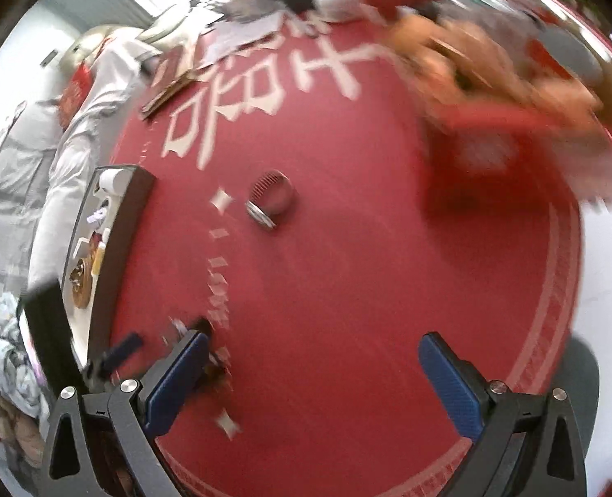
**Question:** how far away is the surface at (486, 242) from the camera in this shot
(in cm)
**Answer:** 12.9 centimeters

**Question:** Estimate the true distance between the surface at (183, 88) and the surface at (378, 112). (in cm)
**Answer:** 33.7 centimeters

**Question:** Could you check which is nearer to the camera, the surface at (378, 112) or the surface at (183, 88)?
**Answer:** the surface at (378, 112)

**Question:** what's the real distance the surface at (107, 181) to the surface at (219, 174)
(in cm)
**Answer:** 19.5 centimeters

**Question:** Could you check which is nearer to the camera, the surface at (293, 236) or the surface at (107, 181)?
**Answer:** the surface at (293, 236)

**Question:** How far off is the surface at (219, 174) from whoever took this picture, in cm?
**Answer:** 22.1 centimeters

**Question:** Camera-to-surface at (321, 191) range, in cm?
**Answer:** 17.8 centimeters

